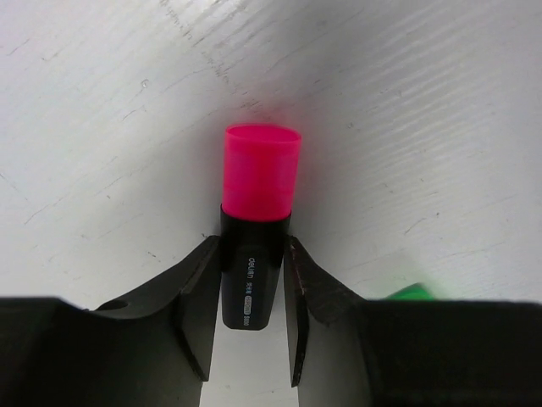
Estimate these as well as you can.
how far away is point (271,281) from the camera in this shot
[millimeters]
144mm or so.
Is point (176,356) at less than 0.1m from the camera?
yes
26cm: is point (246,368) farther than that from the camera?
no
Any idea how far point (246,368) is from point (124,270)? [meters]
That's roughly 0.101m.
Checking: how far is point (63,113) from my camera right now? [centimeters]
Roughly 12.5cm from the viewpoint.
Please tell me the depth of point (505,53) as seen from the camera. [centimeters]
Somewhere near 10.2cm.
